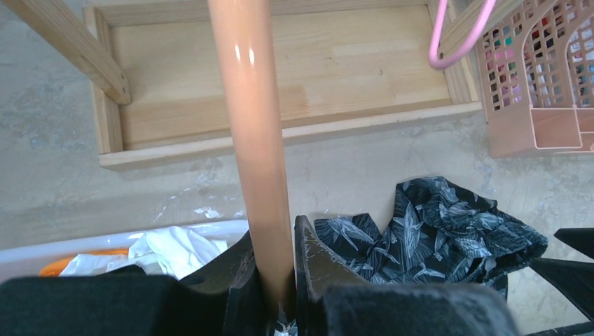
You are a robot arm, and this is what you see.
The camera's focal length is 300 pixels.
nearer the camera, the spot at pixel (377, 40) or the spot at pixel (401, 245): The spot at pixel (401, 245)
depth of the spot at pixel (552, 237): 53.1 cm
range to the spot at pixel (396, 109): 50.9 cm
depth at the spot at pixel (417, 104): 51.7 cm
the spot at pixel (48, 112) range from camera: 42.8 cm
